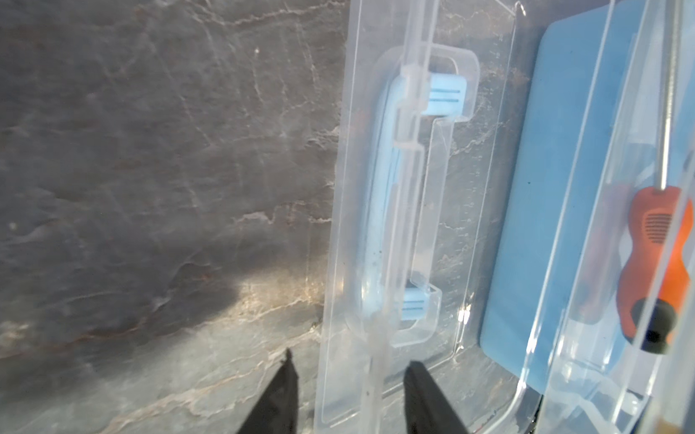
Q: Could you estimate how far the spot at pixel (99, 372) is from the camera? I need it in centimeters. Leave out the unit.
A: 9.3
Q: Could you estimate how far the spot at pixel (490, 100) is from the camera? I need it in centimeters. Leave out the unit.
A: 18.0
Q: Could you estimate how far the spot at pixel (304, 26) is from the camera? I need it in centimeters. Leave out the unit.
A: 10.9
